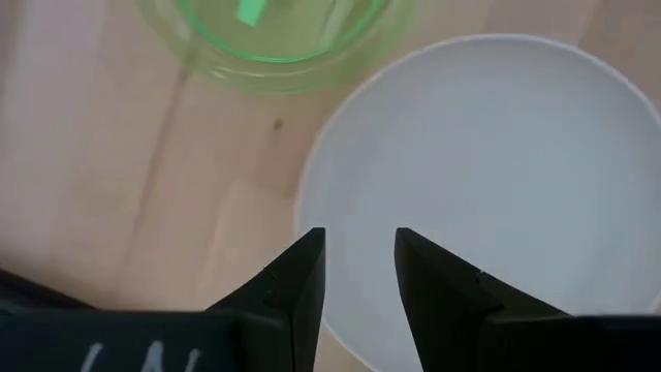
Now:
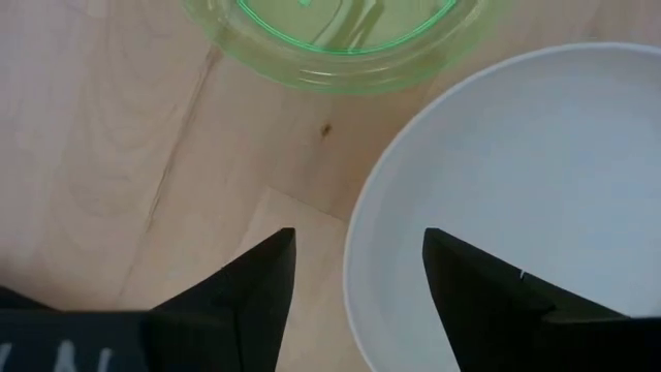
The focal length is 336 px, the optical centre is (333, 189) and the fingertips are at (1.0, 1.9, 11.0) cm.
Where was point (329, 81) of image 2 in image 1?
[278, 83]
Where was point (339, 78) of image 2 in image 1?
[285, 81]
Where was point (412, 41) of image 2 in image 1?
[341, 46]
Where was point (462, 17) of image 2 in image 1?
[377, 18]
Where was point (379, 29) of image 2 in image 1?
[311, 42]
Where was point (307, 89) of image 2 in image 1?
[260, 93]
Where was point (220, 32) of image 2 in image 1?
[187, 57]
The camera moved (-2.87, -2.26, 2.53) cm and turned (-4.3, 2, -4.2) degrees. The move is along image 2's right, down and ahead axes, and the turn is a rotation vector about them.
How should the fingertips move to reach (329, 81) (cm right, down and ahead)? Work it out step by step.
Match in image 1: (278, 83)
Lens distortion: small
Corrected for the turn = (278, 83) rotated by (4.3, -2, 4.2) degrees = (273, 49)
Disparity in x = 273 − 329 = -56 px
Pixels from centre = 273 − 333 = -60 px
Depth = (focal length × move right − pixels from centre × move ahead) ÷ disparity = (336 × (-2.87) − (-60) × 2.53) ÷ (-56) = (-964.32 − (-151.8)) ÷ (-56) = -812.52 ÷ (-56) = 14.5 cm
Right of the camera = (x − centre x) × depth ÷ focal length = (329 − 333) × 14.5 ÷ 336 = -0.2 cm
Down from the camera = (y − centre y) × depth ÷ focal length = (81 − 189) × 14.5 ÷ 336 = -4.7 cm
From the fingertips = (right, down, depth) − fingertips = (-0.2, -4.7, 14.5) − (1.0, 1.9, 11.0) = (-1.2, -6.6, 3.5) cm
If I closed now, would that point be between the fingertips? no
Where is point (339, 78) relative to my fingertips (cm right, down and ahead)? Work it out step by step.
Match in image 1: (285, 81)
Lens distortion: small
Corrected for the turn = (285, 81) rotated by (4.3, -2, 4.2) degrees = (281, 48)
Disparity in x = 281 − 339 = -58 px
Pixels from centre = 281 − 333 = -52 px
Depth = (focal length × move right − pixels from centre × move ahead) ÷ disparity = (336 × (-2.87) − (-52) × 2.53) ÷ (-58) = (-964.32 − (-131.56)) ÷ (-58) = -832.76 ÷ (-58) = 14.4 cm
Right of the camera = (x − centre x) × depth ÷ focal length = (339 − 333) × 14.4 ÷ 336 = 0.3 cm
Down from the camera = (y − centre y) × depth ÷ focal length = (78 − 189) × 14.4 ÷ 336 = -4.8 cm
From the fingertips = (right, down, depth) − fingertips = (0.3, -4.8, 14.4) − (1.0, 1.9, 11.0) = (-0.7, -6.7, 3.4) cm
If I closed now, would that point be between the fingertips? no
